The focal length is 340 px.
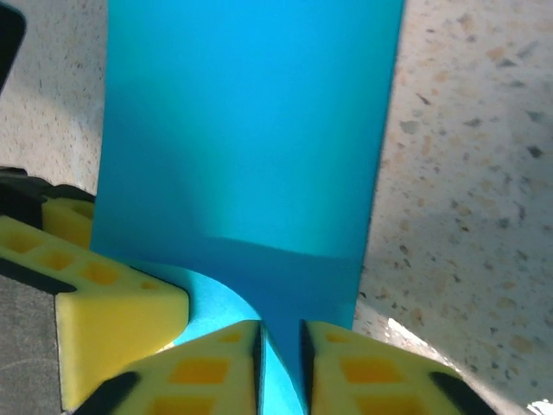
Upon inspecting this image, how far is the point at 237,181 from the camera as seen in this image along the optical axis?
11.0 cm

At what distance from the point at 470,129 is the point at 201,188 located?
0.261ft

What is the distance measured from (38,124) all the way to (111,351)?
22.5 cm

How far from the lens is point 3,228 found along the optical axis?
3.72 inches

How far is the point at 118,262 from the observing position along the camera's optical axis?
0.388 feet

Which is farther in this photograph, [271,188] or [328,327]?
[271,188]

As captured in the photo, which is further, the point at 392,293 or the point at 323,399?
the point at 392,293

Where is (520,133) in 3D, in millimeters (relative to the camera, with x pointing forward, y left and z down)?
(73, -53, -17)

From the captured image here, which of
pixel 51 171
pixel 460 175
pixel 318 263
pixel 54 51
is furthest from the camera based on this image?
pixel 51 171

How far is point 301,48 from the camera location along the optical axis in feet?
0.32

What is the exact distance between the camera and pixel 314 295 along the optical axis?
108 mm

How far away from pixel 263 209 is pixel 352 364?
54 millimetres

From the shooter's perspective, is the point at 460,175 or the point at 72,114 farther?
the point at 72,114

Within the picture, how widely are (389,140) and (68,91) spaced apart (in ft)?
0.67

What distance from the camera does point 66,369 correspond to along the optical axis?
0.09 m

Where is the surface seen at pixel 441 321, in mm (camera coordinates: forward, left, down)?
(90, -44, 30)

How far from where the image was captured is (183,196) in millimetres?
115

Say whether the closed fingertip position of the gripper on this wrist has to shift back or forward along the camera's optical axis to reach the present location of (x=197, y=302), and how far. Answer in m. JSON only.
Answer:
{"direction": "forward", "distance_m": 0.020}

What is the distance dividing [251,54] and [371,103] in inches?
1.59

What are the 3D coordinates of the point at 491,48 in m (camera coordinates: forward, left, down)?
(0.073, -0.047, -0.036)

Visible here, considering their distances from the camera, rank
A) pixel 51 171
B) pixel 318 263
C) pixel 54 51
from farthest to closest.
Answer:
pixel 51 171, pixel 54 51, pixel 318 263

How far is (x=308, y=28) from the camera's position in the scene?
0.10 meters

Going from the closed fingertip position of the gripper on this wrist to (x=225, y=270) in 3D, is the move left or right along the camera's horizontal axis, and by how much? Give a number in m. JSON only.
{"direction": "left", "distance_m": 0.019}

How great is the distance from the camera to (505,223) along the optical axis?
0.08m

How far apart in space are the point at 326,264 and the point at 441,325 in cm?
3.6

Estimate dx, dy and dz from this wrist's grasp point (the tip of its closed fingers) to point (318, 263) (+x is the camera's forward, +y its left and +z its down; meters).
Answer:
(0.013, -0.011, -0.018)

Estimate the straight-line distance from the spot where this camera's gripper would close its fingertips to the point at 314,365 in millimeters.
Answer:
27
